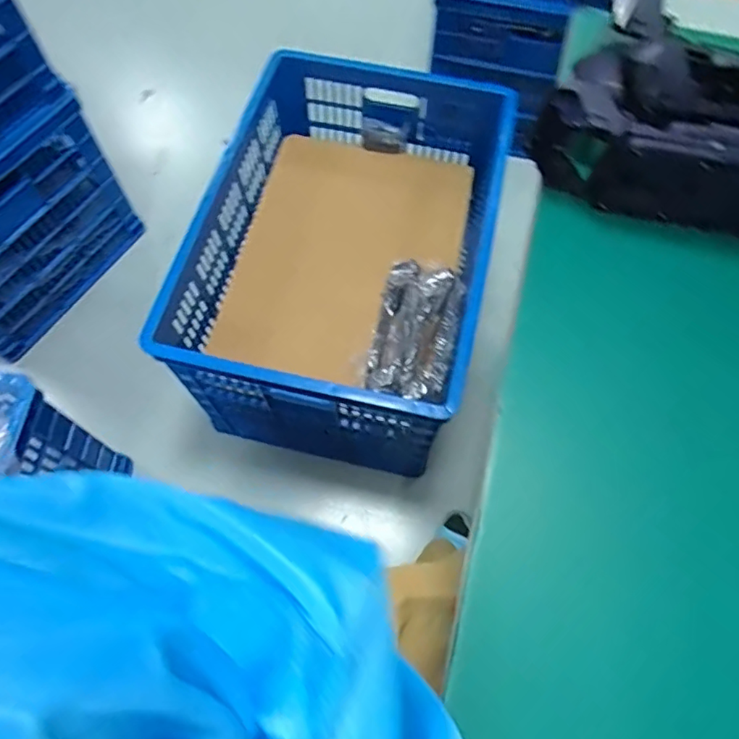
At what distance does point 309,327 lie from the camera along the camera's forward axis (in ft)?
3.77

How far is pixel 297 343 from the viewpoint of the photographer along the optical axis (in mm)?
1149

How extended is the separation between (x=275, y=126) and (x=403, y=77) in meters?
0.26

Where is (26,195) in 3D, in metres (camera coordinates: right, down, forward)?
(-0.657, -0.334, 1.053)

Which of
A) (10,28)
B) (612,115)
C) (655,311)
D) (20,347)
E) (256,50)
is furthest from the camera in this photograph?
(256,50)

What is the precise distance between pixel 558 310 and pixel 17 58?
3.149ft

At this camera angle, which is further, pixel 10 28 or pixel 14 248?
pixel 14 248

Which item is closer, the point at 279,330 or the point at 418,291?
the point at 418,291

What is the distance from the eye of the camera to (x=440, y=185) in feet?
3.56

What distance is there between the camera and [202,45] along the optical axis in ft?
4.92

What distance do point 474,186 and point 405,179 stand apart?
14.1 cm

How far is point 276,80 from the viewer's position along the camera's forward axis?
1011mm

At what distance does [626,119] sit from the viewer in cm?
41.5

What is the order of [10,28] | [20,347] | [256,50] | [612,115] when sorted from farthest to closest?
1. [256,50]
2. [20,347]
3. [10,28]
4. [612,115]

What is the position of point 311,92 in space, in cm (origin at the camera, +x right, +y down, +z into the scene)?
(-11.5, -54.5, 108.2)

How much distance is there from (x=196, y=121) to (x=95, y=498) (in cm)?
160.5

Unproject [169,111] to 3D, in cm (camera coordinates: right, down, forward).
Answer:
(-54.2, -70.2, 149.4)

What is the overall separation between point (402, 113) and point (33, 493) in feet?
3.46

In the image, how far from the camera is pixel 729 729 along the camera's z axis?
0.37 m

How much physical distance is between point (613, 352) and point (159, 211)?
1.44 metres

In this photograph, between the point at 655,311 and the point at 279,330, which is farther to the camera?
the point at 279,330

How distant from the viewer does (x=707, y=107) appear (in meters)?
0.47

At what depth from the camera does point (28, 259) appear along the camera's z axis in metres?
1.14
